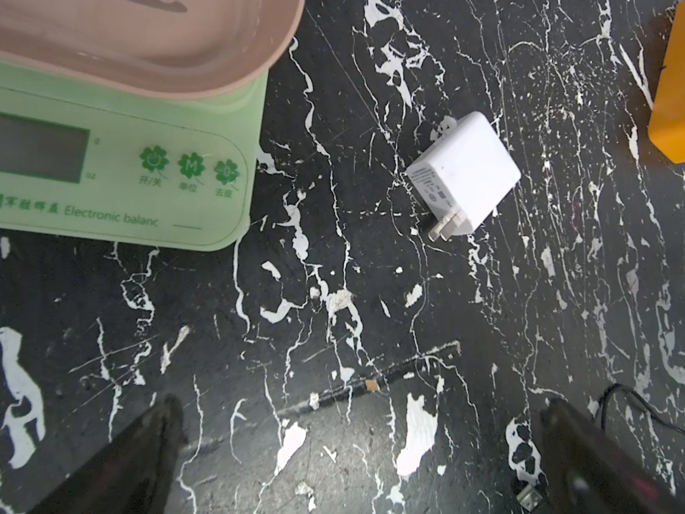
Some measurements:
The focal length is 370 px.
If the white charger at [463, 174] were slid right in the camera's view with the gripper held still, would the two get closer?
a. no
b. yes
-> a
Is the claim 'the white charger at [463, 174] is not on the left side of the photo' correct?
a. no
b. yes
-> b
